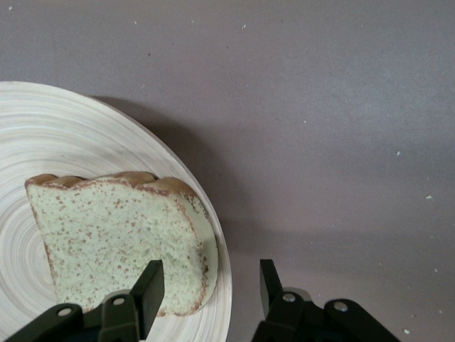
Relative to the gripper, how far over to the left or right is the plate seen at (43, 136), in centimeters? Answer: Left: 12.9 cm
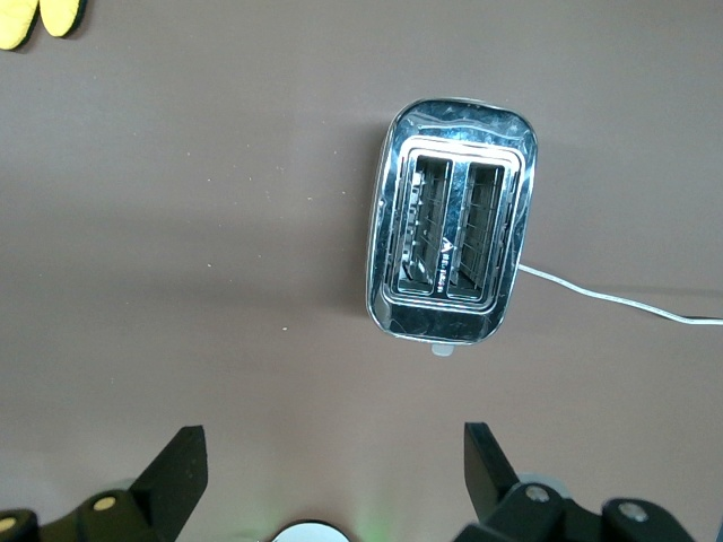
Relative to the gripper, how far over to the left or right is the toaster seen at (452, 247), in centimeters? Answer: Right: 10.4 cm
